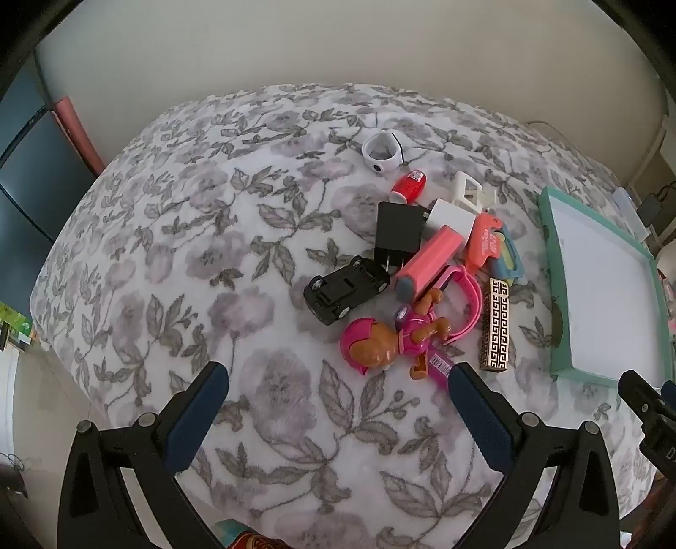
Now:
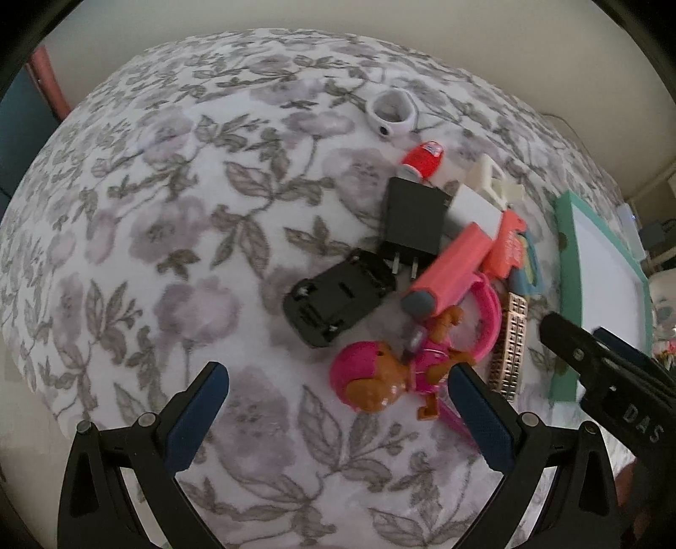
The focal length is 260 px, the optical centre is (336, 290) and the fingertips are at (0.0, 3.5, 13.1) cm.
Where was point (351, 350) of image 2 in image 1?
[354, 324]
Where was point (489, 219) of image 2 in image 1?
[462, 221]
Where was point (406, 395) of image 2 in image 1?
[399, 358]
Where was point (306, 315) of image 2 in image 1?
[319, 299]
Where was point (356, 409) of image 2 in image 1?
[364, 375]
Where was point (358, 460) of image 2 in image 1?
[369, 422]
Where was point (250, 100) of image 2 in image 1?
[272, 154]
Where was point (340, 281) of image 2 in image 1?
[344, 277]
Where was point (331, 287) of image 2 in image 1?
[338, 281]
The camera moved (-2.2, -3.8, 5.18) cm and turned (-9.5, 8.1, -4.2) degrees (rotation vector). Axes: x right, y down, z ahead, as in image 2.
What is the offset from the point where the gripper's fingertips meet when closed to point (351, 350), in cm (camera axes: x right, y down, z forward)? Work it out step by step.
Match in image 1: (354, 324)
Lens distortion: small
Without the rotation = (354, 324) rotated by (9.5, -8.1, 4.2) degrees = (316, 281)
Parallax in y = 281 − 350 = -69 px
Pixels from centre = 281 − 290 = -9 px
Depth = (focal length × move down − pixels from centre × move ahead) ÷ parallax = (260 × (-3.8) − (-9) × 5.18) ÷ (-69) = (-988 − (-46.62)) ÷ (-69) = -941.38 ÷ (-69) = 13.6 cm
Right of the camera = (x − centre x) × depth ÷ focal length = (351 − 336) × 13.6 ÷ 260 = 0.8 cm
Down from the camera = (y − centre y) × depth ÷ focal length = (350 − 290) × 13.6 ÷ 260 = 3.1 cm
Offset = (right, down, depth) − fingertips = (0.8, 3.1, 13.6) − (0.0, 3.5, 13.1) = (0.8, -0.4, 0.5) cm
Would the fingertips close on that exact spot? maybe
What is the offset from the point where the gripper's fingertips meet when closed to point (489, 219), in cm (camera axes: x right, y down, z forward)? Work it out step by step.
Match in image 1: (462, 221)
Lens distortion: too large to triangulate
Depth by eye ≈ 16.6 cm
Right of the camera ≈ 11.5 cm
Down from the camera ≈ -5.3 cm
Offset = (right, down, depth) − fingertips = (11.5, -5.3, 16.6) − (0.0, 3.5, 13.1) = (11.5, -8.8, 3.5) cm
Would the fingertips close on that exact spot? no
